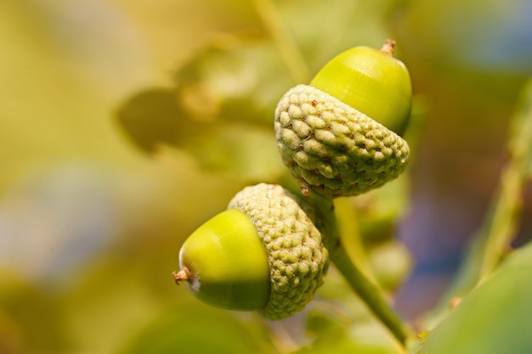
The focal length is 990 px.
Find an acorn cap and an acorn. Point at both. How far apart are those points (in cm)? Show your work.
Acorn cap: pixel (285, 246), depth ≈ 14.0 cm
Acorn: pixel (348, 123), depth ≈ 13.6 cm
Gap in the image plane ≈ 1.9 cm
Depth gap = 14.0 − 13.6 = 0.4 cm
Total distance = √(gap in the image plane² + depth gap²) = √(1.9² + 0.4²) = 1.9 cm
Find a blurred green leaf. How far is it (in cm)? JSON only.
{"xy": [217, 109], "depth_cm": 18.8}
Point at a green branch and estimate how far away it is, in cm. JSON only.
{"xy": [357, 274], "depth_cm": 15.0}
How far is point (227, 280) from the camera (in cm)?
13.6
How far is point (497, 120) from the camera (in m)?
0.251
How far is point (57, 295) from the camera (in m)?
0.246
